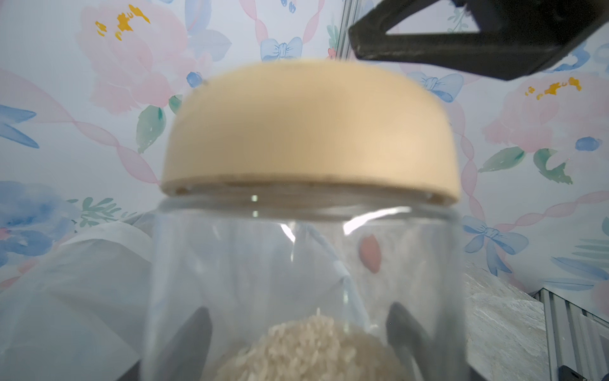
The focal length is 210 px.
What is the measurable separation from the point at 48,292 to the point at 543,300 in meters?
0.861

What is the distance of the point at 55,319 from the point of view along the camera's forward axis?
130mm

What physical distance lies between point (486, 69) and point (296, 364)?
131 mm

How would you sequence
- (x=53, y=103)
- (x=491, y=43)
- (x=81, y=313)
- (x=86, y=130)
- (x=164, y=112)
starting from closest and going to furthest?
(x=491, y=43) < (x=81, y=313) < (x=53, y=103) < (x=86, y=130) < (x=164, y=112)

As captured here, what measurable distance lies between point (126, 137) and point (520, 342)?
0.845 metres

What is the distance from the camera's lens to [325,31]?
618 millimetres

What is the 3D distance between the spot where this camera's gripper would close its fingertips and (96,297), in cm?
16.0

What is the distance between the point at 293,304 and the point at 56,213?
18.30 inches

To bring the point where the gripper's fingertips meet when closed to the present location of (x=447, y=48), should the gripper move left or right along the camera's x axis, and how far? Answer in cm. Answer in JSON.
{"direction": "right", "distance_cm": 6.0}

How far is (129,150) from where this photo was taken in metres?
0.400

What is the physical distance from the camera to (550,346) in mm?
424

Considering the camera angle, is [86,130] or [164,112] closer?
[86,130]

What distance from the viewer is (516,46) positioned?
8.4cm

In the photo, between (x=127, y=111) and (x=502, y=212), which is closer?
(x=127, y=111)

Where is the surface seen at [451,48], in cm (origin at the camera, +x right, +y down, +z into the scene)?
(6.2, -5.6, 8.7)

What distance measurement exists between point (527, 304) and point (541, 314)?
0.085ft

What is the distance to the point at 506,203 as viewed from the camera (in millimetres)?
536

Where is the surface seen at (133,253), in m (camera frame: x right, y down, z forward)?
(-0.142, 0.047, 0.181)

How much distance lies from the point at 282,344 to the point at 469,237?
739mm

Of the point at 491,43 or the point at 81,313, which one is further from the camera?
the point at 81,313

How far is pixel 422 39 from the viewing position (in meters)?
0.089

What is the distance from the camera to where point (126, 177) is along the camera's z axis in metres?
0.413

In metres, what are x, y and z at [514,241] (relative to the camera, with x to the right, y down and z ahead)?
(0.553, 0.114, 0.549)

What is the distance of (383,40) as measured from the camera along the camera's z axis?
9.1cm

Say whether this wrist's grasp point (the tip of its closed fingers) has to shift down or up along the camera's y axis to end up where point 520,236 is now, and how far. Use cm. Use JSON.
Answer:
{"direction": "down", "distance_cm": 5.0}

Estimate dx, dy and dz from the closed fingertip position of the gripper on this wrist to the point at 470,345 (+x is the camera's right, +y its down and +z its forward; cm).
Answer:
(32.5, 22.1, 31.1)

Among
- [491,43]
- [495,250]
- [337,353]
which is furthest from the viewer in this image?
[495,250]
